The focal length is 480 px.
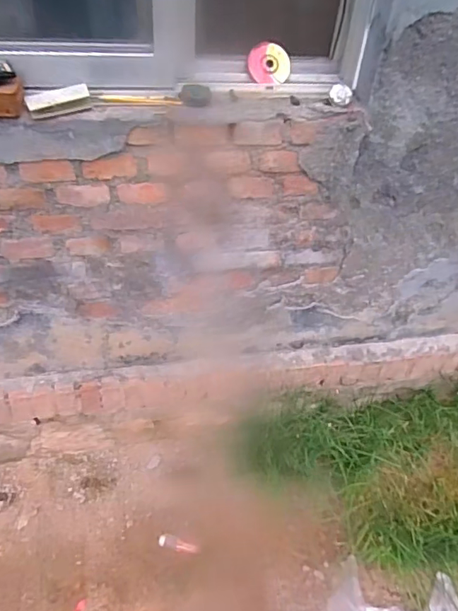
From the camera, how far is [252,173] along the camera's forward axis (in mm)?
1095

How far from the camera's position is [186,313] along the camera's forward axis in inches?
51.69

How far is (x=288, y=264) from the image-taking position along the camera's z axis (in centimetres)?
128.0

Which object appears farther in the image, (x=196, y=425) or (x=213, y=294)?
(x=196, y=425)

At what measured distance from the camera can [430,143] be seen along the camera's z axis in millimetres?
1128

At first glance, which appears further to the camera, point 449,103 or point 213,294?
point 213,294

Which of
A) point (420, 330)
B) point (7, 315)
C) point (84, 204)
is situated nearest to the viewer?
point (84, 204)

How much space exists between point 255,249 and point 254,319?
0.762 feet

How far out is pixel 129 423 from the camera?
4.837ft

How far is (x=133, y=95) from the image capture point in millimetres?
1010

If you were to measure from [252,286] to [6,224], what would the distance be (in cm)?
61.9

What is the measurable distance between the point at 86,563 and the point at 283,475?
1.953 ft

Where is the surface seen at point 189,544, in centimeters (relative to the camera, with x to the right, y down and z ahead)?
(-10.5, 64.3, 130.3)

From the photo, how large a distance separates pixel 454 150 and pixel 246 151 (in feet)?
1.65

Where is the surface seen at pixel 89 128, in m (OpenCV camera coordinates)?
(-0.272, -0.345, 0.945)

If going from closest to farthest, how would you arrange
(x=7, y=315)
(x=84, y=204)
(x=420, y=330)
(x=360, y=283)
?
(x=84, y=204), (x=7, y=315), (x=360, y=283), (x=420, y=330)

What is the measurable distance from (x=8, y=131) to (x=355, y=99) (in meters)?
0.71

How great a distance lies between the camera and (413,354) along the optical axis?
60.95 inches

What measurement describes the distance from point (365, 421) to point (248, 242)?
67.9 cm

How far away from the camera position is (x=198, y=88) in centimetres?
96.6

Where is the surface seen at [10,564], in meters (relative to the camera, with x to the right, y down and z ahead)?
(-0.562, 0.665, 1.244)

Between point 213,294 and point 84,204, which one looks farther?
point 213,294

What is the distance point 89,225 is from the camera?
109.2 cm
